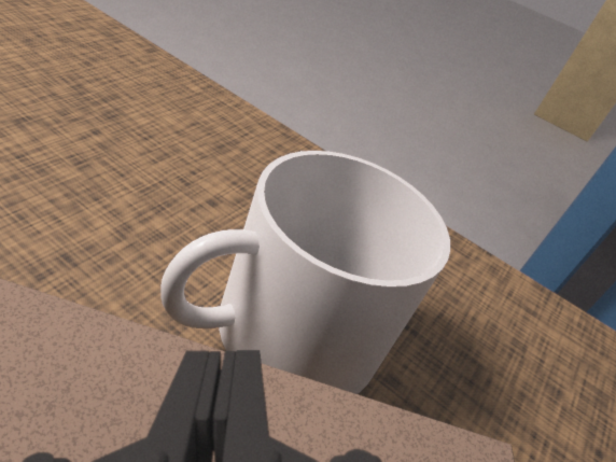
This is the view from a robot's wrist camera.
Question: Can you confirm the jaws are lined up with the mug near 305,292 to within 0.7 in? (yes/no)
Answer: No

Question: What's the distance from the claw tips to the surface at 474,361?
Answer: 9.0 in

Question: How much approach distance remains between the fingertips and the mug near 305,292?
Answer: 3.7 in

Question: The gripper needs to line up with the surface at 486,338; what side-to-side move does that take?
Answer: 5.5 in right

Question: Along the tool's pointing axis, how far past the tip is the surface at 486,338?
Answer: 7.5 in

